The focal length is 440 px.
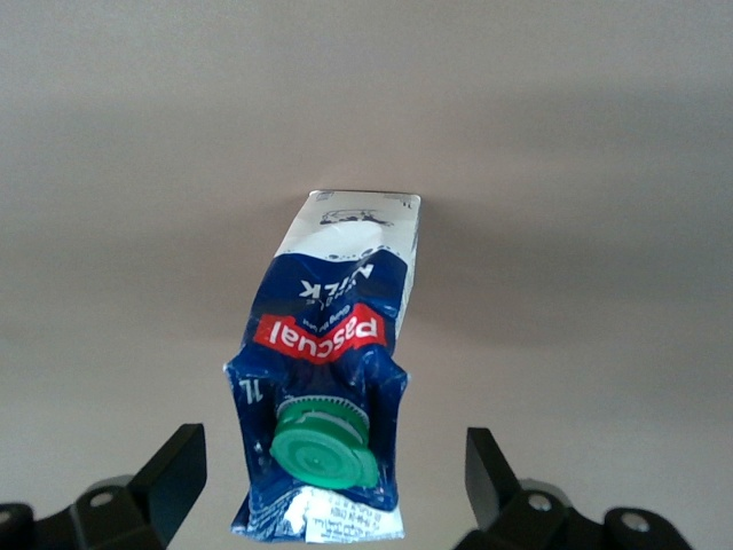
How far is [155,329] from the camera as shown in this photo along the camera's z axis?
0.367 m

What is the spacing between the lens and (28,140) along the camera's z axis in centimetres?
30.0

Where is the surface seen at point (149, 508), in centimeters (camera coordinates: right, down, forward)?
(-5.7, 6.0, 11.3)

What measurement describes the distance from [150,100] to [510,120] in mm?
225

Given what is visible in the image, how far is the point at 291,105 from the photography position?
0.274 meters

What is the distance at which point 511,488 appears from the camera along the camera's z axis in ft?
0.374

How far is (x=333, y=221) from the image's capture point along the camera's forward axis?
0.744 feet

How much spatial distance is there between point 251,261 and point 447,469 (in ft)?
0.868

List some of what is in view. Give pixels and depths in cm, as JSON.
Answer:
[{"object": "milk", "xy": [333, 367], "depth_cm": 14.8}]

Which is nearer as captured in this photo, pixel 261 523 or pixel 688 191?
pixel 261 523

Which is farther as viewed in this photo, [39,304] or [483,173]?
[39,304]

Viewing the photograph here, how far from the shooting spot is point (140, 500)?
0.371 ft

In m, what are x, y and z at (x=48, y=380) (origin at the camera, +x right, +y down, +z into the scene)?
(-0.298, 0.097, 0.408)

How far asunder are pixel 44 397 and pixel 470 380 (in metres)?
0.398

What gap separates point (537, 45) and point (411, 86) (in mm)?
73

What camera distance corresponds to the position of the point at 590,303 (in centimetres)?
31.9

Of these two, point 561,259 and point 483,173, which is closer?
point 483,173

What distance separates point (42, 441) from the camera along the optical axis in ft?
1.477
